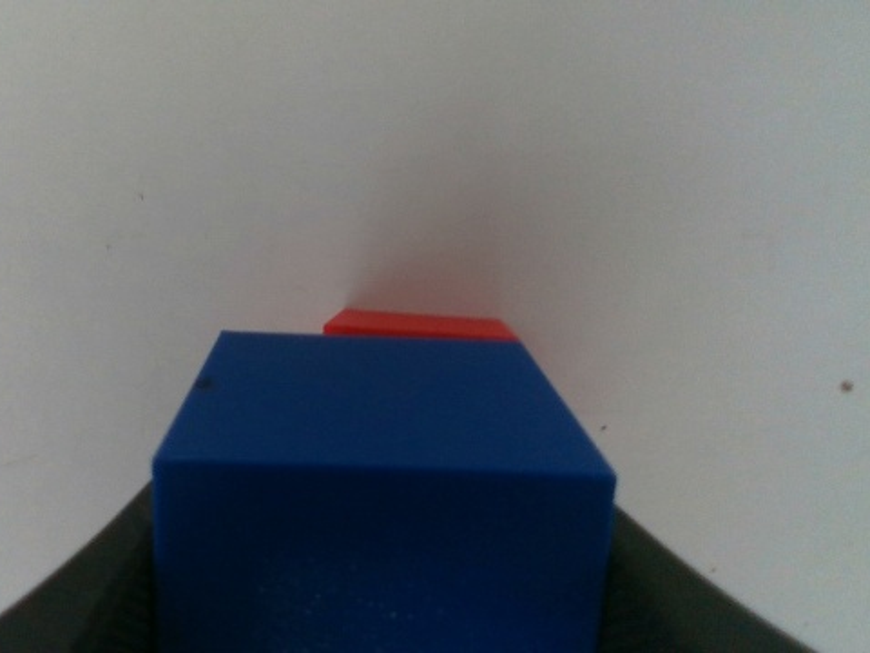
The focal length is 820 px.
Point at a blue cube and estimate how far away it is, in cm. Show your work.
Position in the image: (383, 487)
Edge pixels: (154, 492), (611, 492)
Size in pixels = 611 - 154 = 457 px
True size ≈ 5.3 cm
Depth = focal length * true size / size in pixels = 820 * 5.3 / 457 = 9.5 cm
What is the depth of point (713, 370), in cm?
22.6
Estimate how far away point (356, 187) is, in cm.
22.4
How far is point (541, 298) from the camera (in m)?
0.227
